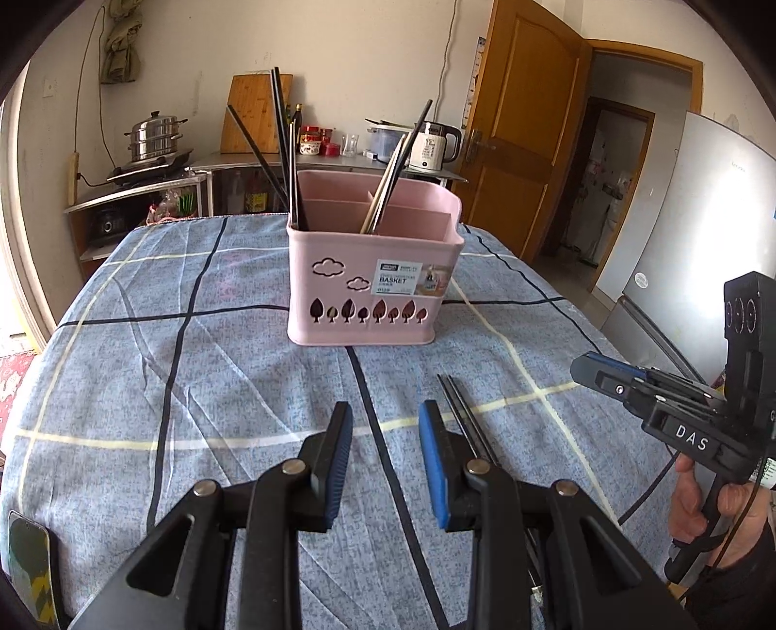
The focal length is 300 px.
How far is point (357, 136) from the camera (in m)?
1.26
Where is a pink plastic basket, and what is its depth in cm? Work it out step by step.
Position in the image: (359, 290)
Edge pixels: (289, 257), (457, 257)
Size in pixels = 457 - 289 = 168 px
Physical size: about 13.8 cm
Distance = focal length * physical size / size in pixels = 300 * 13.8 / 168 = 24.6 cm
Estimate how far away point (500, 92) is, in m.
1.03
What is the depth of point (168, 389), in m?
0.20
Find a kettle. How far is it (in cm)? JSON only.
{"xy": [427, 156], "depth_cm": 111.7}
